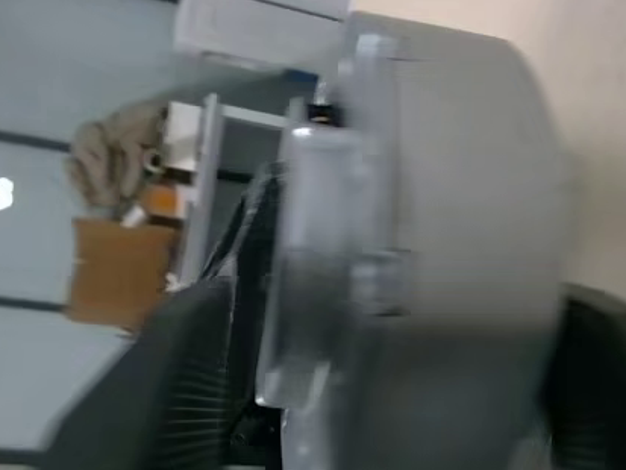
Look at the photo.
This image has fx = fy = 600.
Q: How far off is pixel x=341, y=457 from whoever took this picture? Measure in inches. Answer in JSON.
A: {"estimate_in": 3.2}
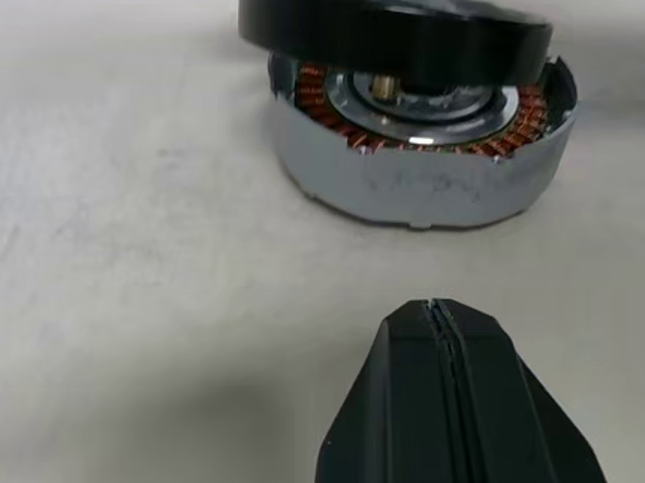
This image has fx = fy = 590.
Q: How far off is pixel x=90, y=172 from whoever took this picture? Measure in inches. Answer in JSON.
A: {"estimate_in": 7.2}
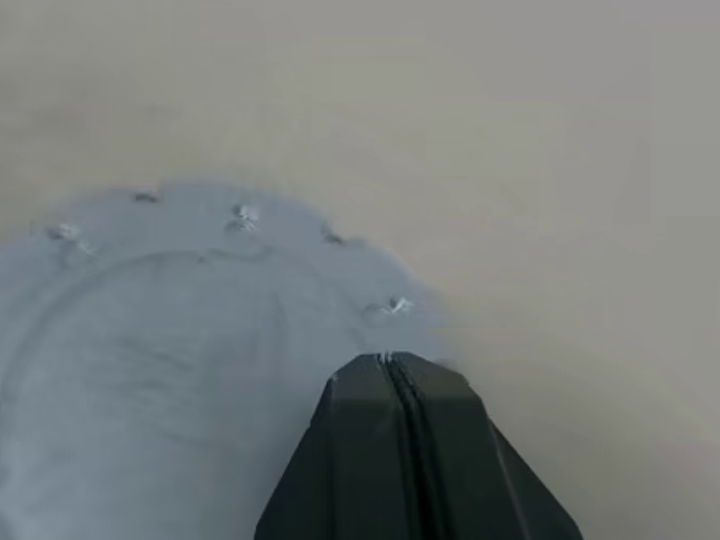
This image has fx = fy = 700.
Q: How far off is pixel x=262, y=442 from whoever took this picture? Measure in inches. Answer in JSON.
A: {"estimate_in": 3.8}
